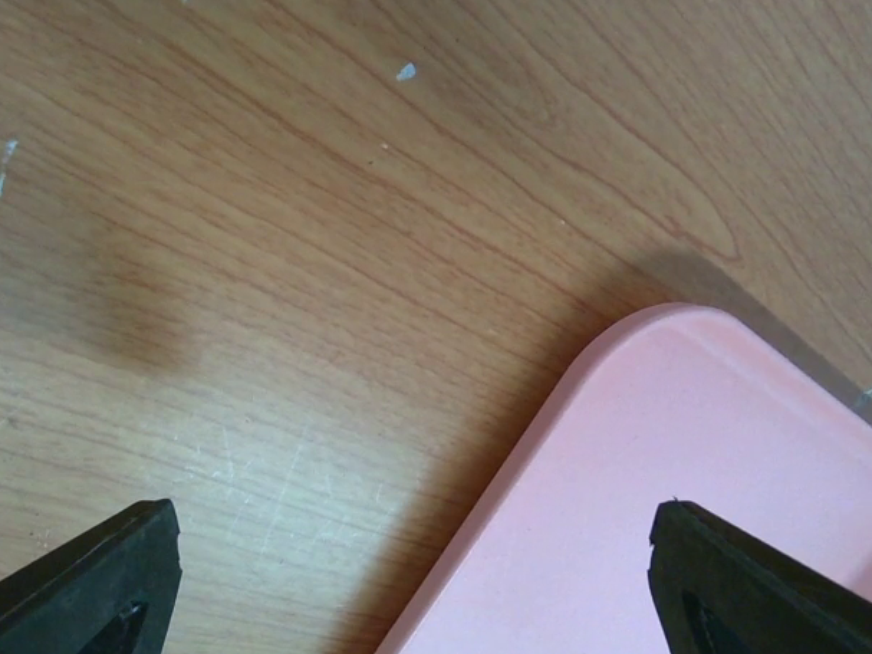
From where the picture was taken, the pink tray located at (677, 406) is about 16.9 cm away.
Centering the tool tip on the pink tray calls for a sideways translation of 7.9 cm right.
